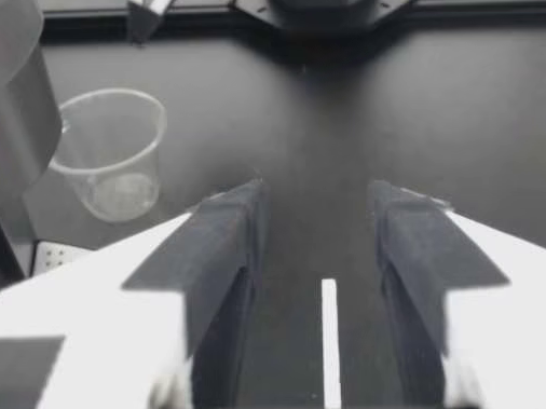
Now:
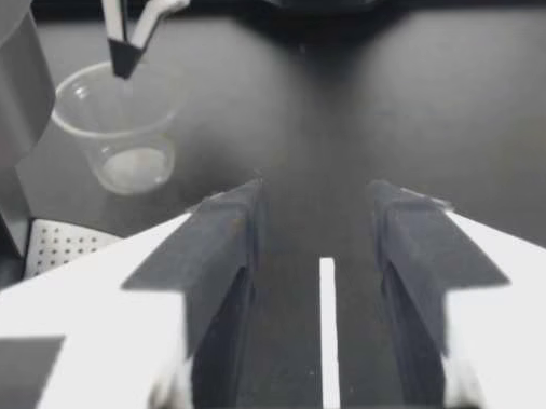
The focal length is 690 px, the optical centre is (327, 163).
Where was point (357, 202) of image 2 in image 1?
[359, 223]
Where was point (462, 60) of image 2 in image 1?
[462, 81]
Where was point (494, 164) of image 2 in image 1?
[495, 185]
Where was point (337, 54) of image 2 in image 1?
[338, 75]
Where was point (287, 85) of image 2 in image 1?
[289, 107]
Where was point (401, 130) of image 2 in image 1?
[403, 150]
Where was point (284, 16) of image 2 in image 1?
[286, 38]
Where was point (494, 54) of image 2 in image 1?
[494, 75]
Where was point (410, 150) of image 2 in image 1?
[411, 171]
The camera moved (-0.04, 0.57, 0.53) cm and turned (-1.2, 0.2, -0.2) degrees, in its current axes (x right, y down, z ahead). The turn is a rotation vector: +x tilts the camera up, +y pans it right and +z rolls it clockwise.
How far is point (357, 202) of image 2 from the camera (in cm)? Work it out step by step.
Same point in image 1: (359, 223)
Lens distortion: small
With the camera's turn undone = (359, 223) rotated by (1.2, -0.2, 0.2) degrees = (356, 209)
Parallax in y = 209 − 202 = 7 px, too small to triangulate
Depth by eye ≈ 51.1 cm
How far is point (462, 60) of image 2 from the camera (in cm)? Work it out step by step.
Same point in image 1: (462, 81)
Lens distortion: small
With the camera's turn undone = (462, 81) rotated by (1.2, -0.2, 0.2) degrees = (460, 67)
Parallax in y = 67 − 60 = 7 px, too small to triangulate
Depth by eye ≈ 62.6 cm
